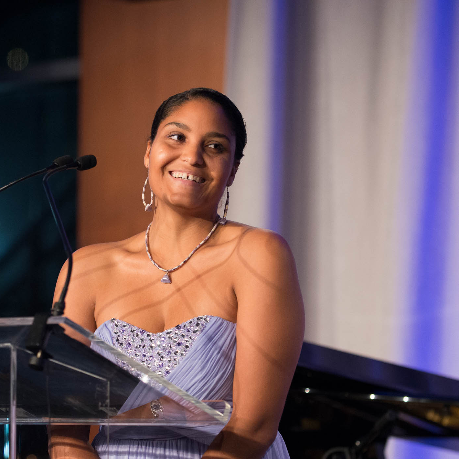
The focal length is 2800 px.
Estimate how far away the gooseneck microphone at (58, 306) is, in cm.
405.4
